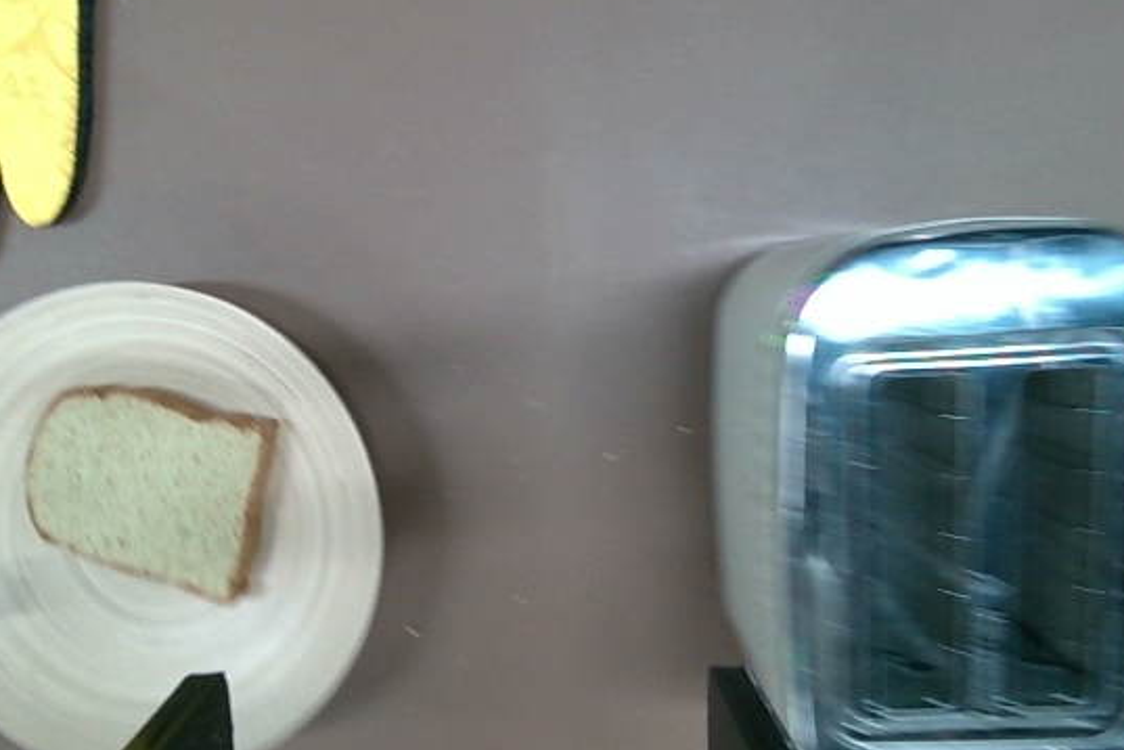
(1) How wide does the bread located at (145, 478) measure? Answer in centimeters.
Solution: 14.9 cm
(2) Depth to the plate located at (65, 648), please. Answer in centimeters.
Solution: 51.3 cm
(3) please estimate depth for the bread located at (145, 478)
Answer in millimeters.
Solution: 495 mm
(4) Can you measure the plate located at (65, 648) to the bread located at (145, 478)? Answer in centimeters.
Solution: 12.7 cm
